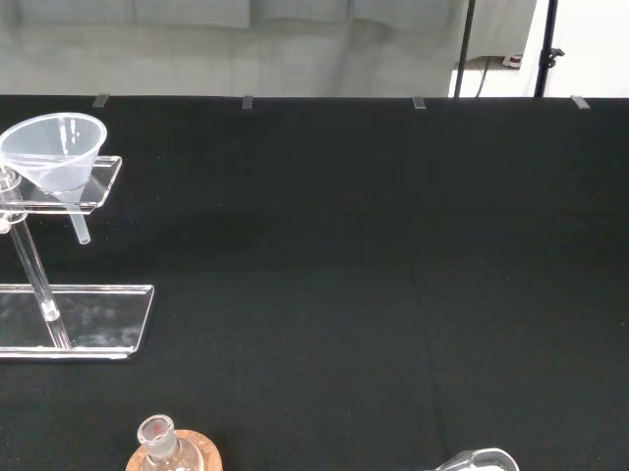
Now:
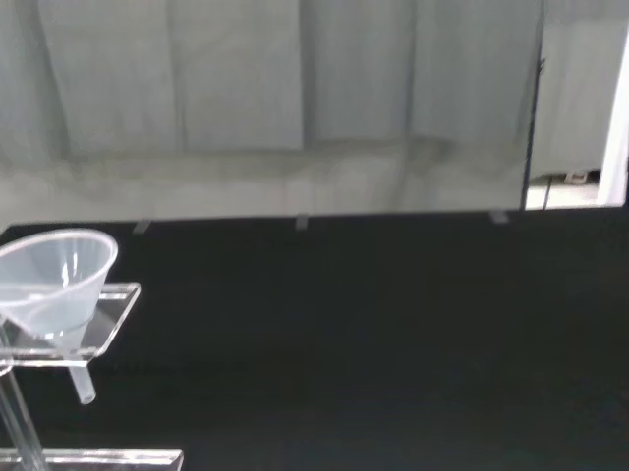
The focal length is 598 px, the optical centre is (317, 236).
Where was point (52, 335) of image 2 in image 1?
[59, 192]
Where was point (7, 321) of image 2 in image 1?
[23, 180]
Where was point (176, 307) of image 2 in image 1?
[140, 175]
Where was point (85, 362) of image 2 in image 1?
[85, 212]
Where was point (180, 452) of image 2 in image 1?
[151, 286]
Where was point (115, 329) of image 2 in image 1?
[107, 189]
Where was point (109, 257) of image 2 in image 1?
[100, 136]
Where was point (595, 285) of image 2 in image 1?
[487, 163]
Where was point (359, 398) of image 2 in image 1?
[292, 249]
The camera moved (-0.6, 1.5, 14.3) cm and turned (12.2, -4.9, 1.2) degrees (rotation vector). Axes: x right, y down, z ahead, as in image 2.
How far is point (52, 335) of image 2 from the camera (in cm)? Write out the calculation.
Same point in image 1: (59, 192)
Lens distortion: small
Without the rotation = (59, 192) rotated by (-12.2, 4.9, -1.2) degrees = (117, 324)
Shift in x = 117 − 52 = 65 px
Pixels from centre = 117 − 317 = -200 px
Depth = (focal length × move right − pixels from centre × move ahead) / shift = (598 × (-0.6) − (-200) × 14.3) / 65 = (-358.8 − (-2860)) / 65 = 2501.2 / 65 = 38.5 cm
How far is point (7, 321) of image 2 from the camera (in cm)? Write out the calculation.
Same point in image 1: (23, 180)
Lens distortion: small
Without the rotation = (23, 180) rotated by (-12.2, 4.9, -1.2) degrees = (83, 313)
Shift in x = 83 − 7 = 76 px
Pixels from centre = 83 − 317 = -234 px
Depth = (focal length × move right − pixels from centre × move ahead) / shift = (598 × (-0.6) − (-234) × 14.3) / 76 = (-358.8 − (-3346.2)) / 76 = 2987.4 / 76 = 39.3 cm
